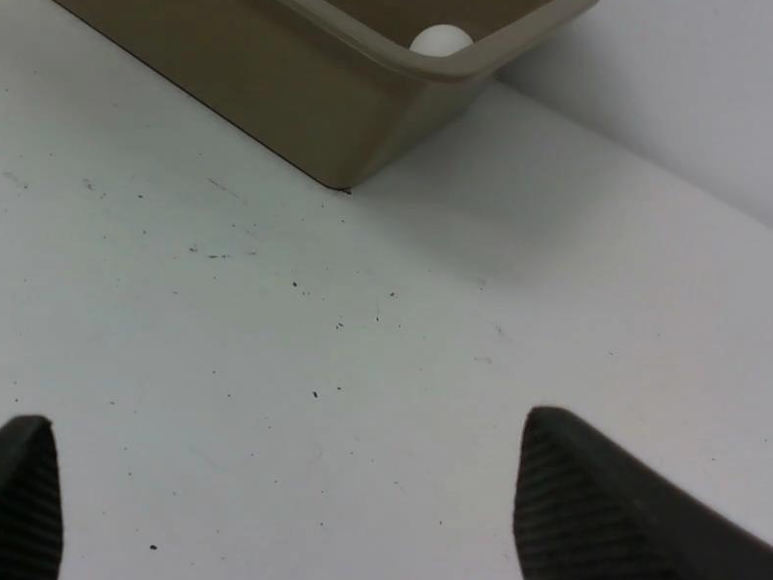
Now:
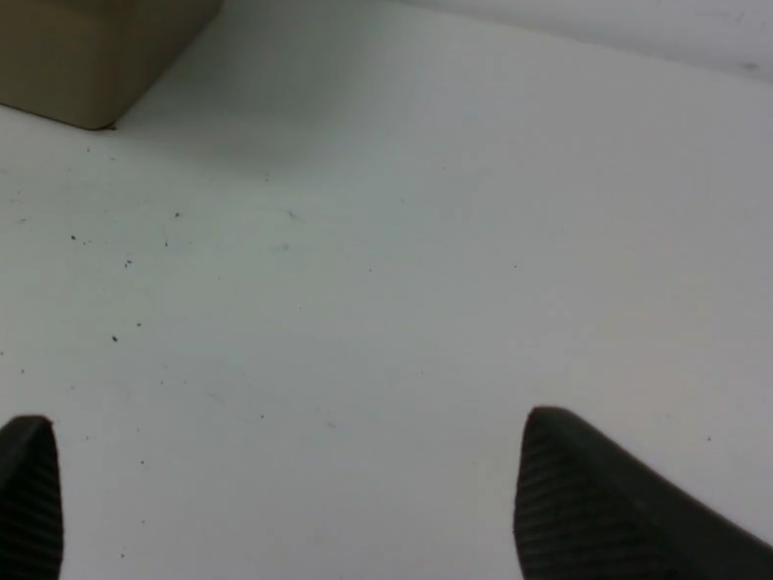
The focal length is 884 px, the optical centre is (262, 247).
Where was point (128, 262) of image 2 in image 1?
[340, 325]
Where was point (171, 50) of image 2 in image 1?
[419, 136]
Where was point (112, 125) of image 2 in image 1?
[349, 189]
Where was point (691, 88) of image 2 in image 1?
out of view
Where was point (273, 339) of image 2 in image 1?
[462, 449]
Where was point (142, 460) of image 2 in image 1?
[320, 523]
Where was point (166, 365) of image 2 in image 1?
[358, 438]
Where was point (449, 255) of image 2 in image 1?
[647, 424]
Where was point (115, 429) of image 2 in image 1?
[301, 484]
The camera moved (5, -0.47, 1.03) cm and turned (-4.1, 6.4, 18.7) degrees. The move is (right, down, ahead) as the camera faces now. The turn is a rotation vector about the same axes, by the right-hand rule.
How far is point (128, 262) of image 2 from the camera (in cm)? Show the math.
In image 1: (340, 325)
Lens distortion: small
Corrected for the turn = (340, 325) rotated by (4.1, -6.4, -18.7) degrees = (253, 249)
Shift in x = 253 - 128 = 125 px
Pixels from centre = 253 - 262 = -9 px
Depth = (focal length * move right - pixels from centre * move ahead) / shift = (884 * 5 - (-9) * 1.03) / 125 = (4420 - (-9.27)) / 125 = 4429.27 / 125 = 35.4 cm
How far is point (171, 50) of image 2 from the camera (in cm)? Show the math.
In image 1: (419, 136)
Lens distortion: small
Corrected for the turn = (419, 136) rotated by (4.1, -6.4, -18.7) degrees = (268, 45)
Shift in x = 268 - 171 = 97 px
Pixels from centre = 268 - 262 = 6 px
Depth = (focal length * move right - pixels from centre * move ahead) / shift = (884 * 5 - 6 * 1.03) / 97 = (4420 - 6.18) / 97 = 4413.82 / 97 = 45.5 cm
